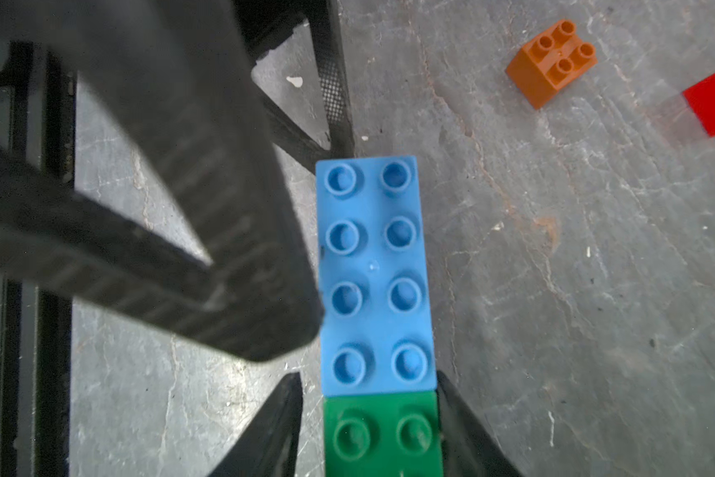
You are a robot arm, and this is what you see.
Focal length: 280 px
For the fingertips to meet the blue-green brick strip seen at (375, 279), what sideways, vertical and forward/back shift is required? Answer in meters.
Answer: 0.003 meters right; 0.039 meters up; 0.004 meters forward.
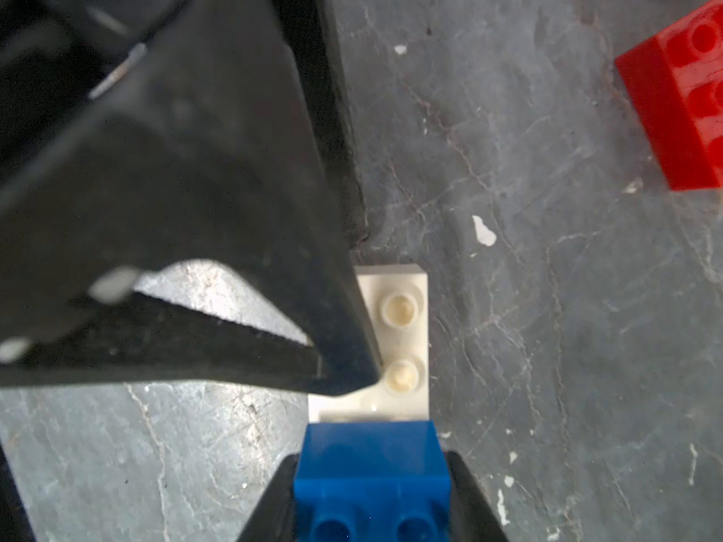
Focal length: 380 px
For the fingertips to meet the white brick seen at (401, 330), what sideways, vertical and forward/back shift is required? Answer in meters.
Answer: 0.007 meters right; 0.030 meters up; 0.015 meters forward.
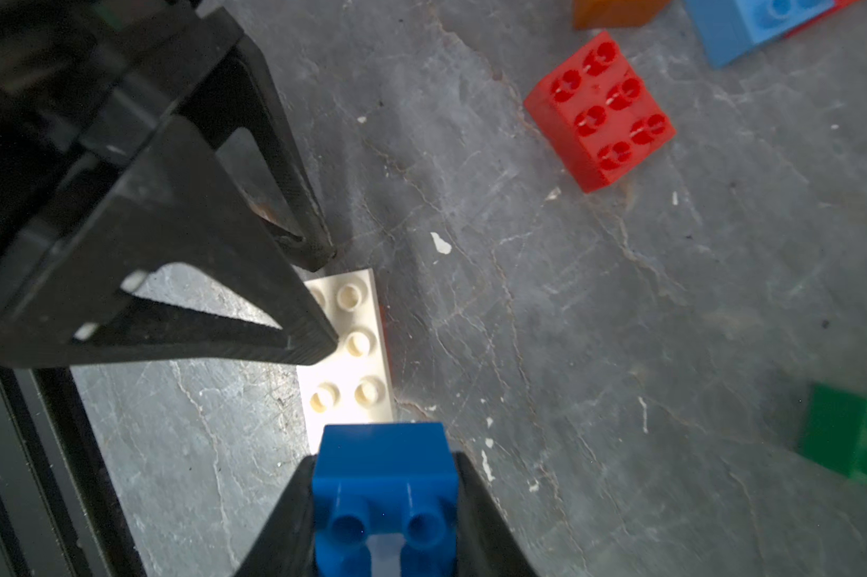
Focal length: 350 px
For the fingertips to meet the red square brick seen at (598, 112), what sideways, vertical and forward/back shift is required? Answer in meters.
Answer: 0.083 meters right; 0.078 meters up; 0.088 meters forward.
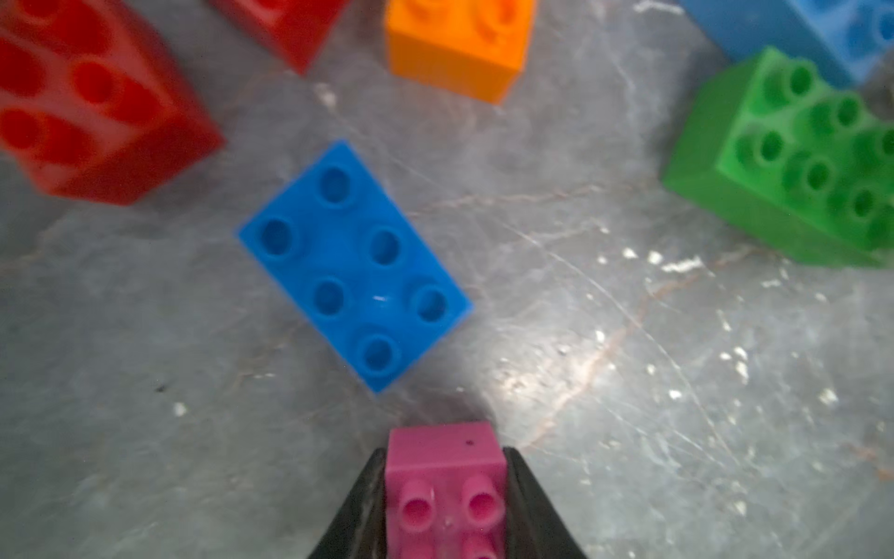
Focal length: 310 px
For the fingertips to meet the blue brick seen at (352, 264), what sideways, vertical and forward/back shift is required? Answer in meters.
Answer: 0.021 meters left; 0.059 meters up; 0.004 meters forward.
